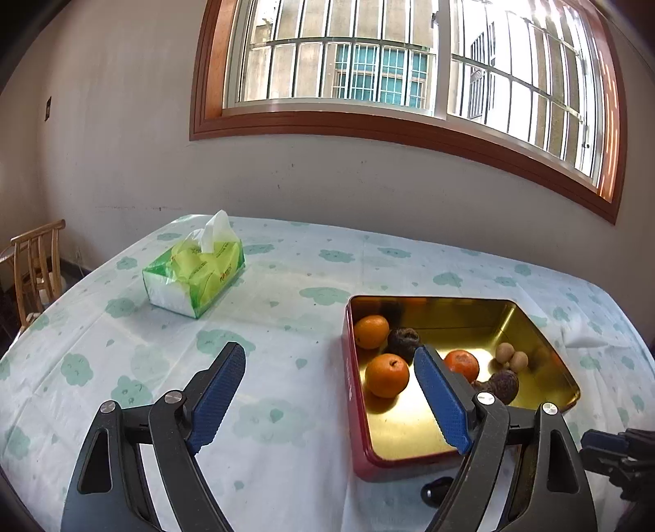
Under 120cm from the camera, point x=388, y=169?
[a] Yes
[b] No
a
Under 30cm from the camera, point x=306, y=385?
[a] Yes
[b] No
a
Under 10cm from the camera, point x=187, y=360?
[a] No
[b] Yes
a
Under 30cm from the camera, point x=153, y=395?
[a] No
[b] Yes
b
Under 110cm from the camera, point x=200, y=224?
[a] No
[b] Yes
b
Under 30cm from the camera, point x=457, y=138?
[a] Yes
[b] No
b
